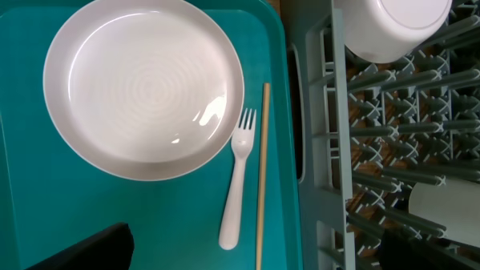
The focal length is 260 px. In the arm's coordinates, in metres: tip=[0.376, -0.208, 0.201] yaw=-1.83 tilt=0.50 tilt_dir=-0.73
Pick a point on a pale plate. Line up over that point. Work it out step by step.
Pale plate: pixel (143, 81)
Spot straight below the gripper: (211, 172)
Offset right in the picture ≈ -0.072 m
Offset up in the picture ≈ 0.097 m
Picture right, in the arm's axes = (cos(yaw), sin(yaw)) = (cos(-1.83), sin(-1.83)) = (-0.256, -0.967)
Picture up, in the arm's axes = (-sin(yaw), cos(yaw)) = (0.967, -0.256)
Move = offset right × picture right + offset up × picture up = -0.072 × (-0.256, -0.967) + 0.097 × (0.967, -0.256) = (0.112, 0.045) m
New position = tip + move = (0.376, -0.208) + (0.112, 0.045) = (0.488, -0.163) m
Distance to move = √(0.112² + 0.045²) = 0.121 m
Already lined up (within 0.02 m)? 0.121 ≥ 0.02, so no
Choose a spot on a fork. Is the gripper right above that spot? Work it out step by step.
Fork: pixel (243, 137)
Spot straight below the gripper: (211, 172)
Offset right in the picture ≈ 0.033 m
Offset up in the picture ≈ 0.040 m
Picture right, in the arm's axes = (cos(yaw), sin(yaw)) = (cos(-1.83), sin(-1.83)) = (-0.256, -0.967)
Picture up, in the arm's axes = (-sin(yaw), cos(yaw)) = (0.967, -0.256)
Move = offset right × picture right + offset up × picture up = 0.033 × (-0.256, -0.967) + 0.040 × (0.967, -0.256) = (0.030, -0.042) m
New position = tip + move = (0.376, -0.208) + (0.030, -0.042) = (0.406, -0.250) m
Distance to move = √(0.030² + (-0.042)²) = 0.052 m
Lined up (within 0.02 m)? 0.052 ≥ 0.02, so no
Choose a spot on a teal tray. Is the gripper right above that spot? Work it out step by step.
Teal tray: pixel (62, 199)
Spot straight below the gripper: (211, 172)
Offset right in the picture ≈ -0.149 m
Offset up in the picture ≈ -0.025 m
Picture right, in the arm's axes = (cos(yaw), sin(yaw)) = (cos(-1.83), sin(-1.83)) = (-0.256, -0.967)
Picture up, in the arm's axes = (-sin(yaw), cos(yaw)) = (0.967, -0.256)
Move = offset right × picture right + offset up × picture up = -0.149 × (-0.256, -0.967) + (-0.025) × (0.967, -0.256) = (0.014, 0.150) m
New position = tip + move = (0.376, -0.208) + (0.014, 0.150) = (0.390, -0.058) m
Distance to move = √(0.014² + 0.150²) = 0.151 m
Lined up (within 0.02 m)? 0.151 ≥ 0.02, so no
